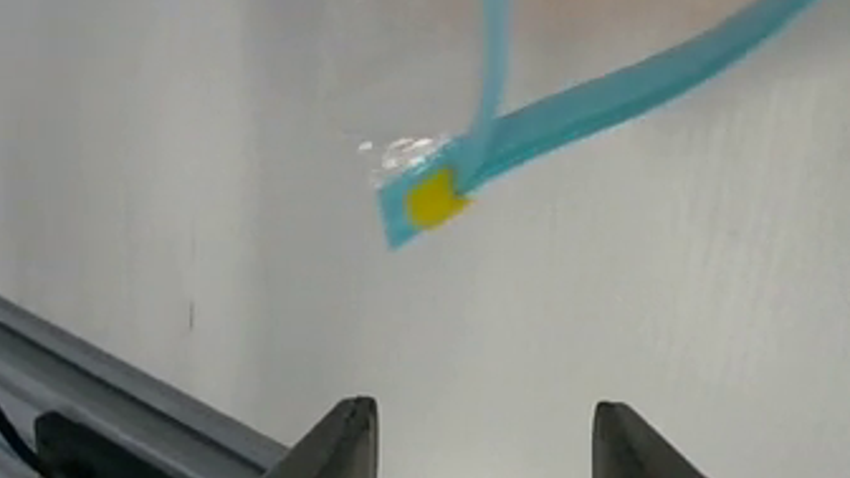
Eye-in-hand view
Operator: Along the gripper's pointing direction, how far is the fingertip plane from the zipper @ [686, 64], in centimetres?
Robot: 14.2
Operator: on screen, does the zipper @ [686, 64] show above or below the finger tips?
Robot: above
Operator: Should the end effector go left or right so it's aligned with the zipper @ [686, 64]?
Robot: right
